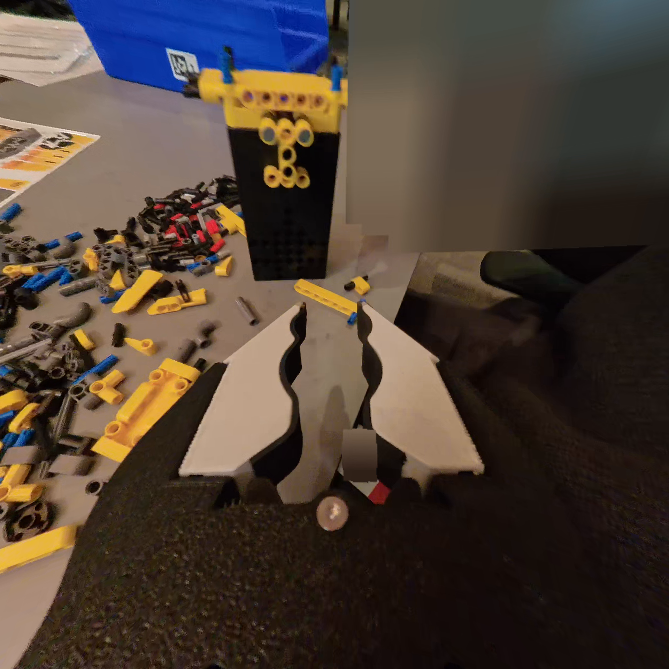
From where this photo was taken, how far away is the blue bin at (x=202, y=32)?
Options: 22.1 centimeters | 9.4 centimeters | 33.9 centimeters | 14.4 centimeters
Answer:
33.9 centimeters
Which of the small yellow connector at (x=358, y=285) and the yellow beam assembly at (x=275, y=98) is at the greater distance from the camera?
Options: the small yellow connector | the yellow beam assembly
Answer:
the small yellow connector
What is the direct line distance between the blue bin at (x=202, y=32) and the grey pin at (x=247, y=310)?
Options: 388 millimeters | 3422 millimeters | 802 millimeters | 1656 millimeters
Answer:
388 millimeters
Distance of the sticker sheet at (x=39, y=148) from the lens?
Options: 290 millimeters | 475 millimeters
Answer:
290 millimeters
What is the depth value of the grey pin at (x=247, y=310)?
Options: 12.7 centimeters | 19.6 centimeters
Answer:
19.6 centimeters
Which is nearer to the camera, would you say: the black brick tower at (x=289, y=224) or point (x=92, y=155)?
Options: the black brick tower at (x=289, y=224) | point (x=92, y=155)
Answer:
the black brick tower at (x=289, y=224)
